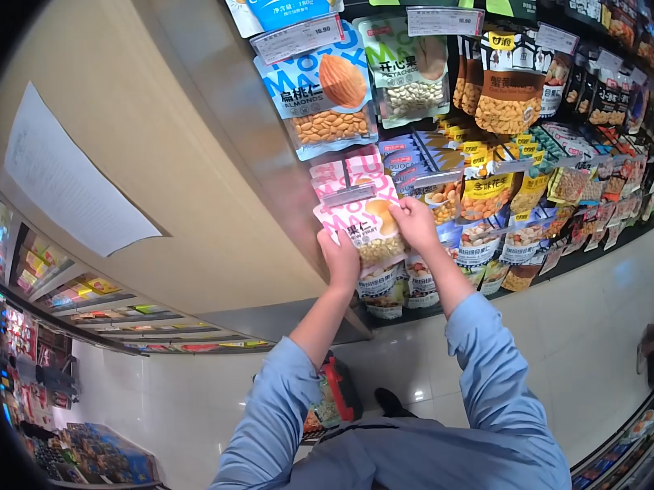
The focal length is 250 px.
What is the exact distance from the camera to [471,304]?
35.8cm

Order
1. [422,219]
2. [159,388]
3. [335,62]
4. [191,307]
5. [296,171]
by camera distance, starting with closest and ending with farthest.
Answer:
[335,62]
[422,219]
[296,171]
[191,307]
[159,388]

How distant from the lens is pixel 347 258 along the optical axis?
469mm

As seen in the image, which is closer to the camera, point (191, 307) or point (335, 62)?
point (335, 62)

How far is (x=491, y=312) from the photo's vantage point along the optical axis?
0.338 metres

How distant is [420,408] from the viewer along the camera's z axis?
3.858 feet

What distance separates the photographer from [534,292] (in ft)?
3.689

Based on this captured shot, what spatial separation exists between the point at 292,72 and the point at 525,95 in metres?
0.445

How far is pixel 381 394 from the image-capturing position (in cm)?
125.8

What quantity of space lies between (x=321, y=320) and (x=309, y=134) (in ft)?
1.112

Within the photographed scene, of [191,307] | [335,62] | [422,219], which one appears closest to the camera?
[335,62]

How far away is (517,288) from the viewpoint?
3.536 ft

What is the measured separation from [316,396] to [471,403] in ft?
0.838

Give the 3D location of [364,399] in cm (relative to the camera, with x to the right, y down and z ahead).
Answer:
(20.1, 91.0, 125.3)

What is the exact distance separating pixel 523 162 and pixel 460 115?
24.5 centimetres

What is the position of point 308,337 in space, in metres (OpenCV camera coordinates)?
(-0.032, 0.152, 0.390)

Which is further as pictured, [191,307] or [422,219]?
[191,307]

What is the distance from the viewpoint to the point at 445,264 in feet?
1.327

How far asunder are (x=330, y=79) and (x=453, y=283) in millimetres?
402

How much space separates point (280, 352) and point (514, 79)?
63.9 cm

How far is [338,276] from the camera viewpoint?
0.463 m

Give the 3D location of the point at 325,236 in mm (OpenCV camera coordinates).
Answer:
(-3, -18, 526)

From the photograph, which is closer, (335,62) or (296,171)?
(335,62)
